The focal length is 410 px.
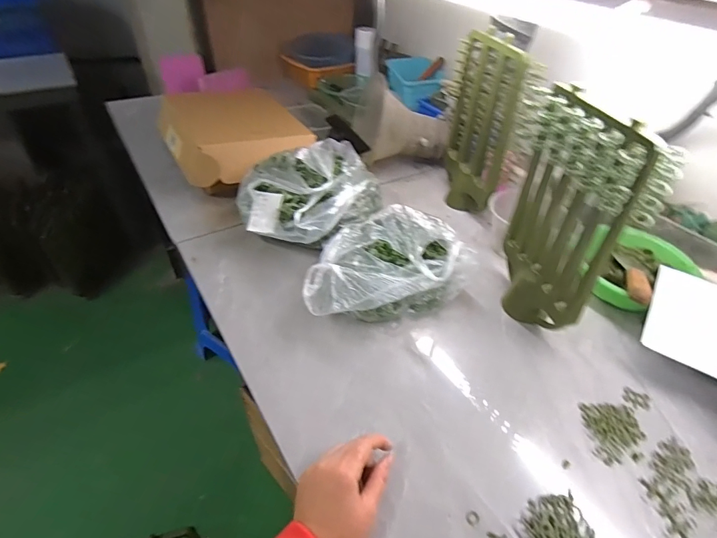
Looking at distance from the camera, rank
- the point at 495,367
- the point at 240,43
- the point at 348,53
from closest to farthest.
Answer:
the point at 495,367 < the point at 240,43 < the point at 348,53

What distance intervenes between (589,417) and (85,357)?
1.860 meters

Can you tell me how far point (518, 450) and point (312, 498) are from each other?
25.1 cm

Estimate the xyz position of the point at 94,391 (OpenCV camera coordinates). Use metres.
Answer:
(-1.102, 0.514, 1.818)

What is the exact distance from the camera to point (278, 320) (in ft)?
2.145

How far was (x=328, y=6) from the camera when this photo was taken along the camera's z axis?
160.2 centimetres

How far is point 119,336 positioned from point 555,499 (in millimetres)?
1831

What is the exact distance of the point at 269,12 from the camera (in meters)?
1.449

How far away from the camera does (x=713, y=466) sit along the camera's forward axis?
47.9 centimetres

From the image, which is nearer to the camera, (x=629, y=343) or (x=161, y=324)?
(x=629, y=343)

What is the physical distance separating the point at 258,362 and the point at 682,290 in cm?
66.5

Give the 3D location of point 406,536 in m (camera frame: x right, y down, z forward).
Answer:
(0.051, 0.278, 0.427)

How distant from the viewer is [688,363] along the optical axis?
52.7 centimetres

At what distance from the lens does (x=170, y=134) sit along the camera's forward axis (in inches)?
38.73

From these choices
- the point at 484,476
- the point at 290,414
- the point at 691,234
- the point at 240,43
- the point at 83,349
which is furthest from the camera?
the point at 83,349

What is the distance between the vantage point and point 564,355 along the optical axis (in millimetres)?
605

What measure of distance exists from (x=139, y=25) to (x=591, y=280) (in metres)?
1.990

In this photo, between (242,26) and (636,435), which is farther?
(242,26)

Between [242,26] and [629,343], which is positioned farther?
[242,26]

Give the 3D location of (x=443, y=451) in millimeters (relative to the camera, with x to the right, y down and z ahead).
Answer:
(104, 220, 491)

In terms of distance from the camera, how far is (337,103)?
1200 mm

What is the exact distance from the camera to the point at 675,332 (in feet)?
1.839

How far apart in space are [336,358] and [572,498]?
13.24 inches
